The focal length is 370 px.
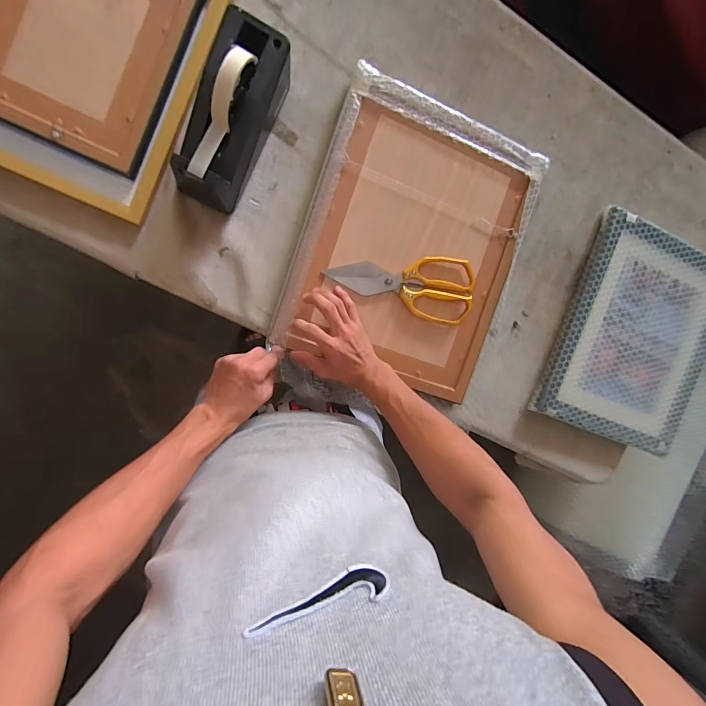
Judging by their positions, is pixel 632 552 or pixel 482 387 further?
pixel 632 552

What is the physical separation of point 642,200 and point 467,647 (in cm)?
77.8

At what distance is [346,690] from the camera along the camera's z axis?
150mm

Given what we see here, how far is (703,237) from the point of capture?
69.0cm

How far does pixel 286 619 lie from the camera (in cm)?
18.9

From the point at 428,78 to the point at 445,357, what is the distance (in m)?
0.417

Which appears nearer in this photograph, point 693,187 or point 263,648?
point 263,648

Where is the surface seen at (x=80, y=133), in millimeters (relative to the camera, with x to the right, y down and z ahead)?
(-339, -274, 462)

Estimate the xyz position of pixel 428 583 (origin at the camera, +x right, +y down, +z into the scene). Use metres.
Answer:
(0.043, 0.133, 0.213)

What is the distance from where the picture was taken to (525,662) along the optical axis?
175 mm

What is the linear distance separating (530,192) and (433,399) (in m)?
0.362

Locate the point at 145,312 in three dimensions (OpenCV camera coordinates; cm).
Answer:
(-72.4, -14.2, 128.9)

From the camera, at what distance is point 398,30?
53.9 cm

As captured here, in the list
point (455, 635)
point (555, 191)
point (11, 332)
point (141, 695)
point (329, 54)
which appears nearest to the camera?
point (141, 695)

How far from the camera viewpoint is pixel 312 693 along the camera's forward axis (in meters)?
0.155

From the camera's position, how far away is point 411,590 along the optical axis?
0.206 m

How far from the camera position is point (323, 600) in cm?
20.0

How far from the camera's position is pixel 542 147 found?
0.606 meters

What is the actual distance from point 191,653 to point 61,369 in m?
1.523

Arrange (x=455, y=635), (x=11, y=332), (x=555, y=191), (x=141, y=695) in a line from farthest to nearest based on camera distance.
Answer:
(x=11, y=332) → (x=555, y=191) → (x=455, y=635) → (x=141, y=695)

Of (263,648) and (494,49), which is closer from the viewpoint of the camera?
(263,648)

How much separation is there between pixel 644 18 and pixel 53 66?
1.209 metres

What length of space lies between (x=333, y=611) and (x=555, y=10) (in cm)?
146.4
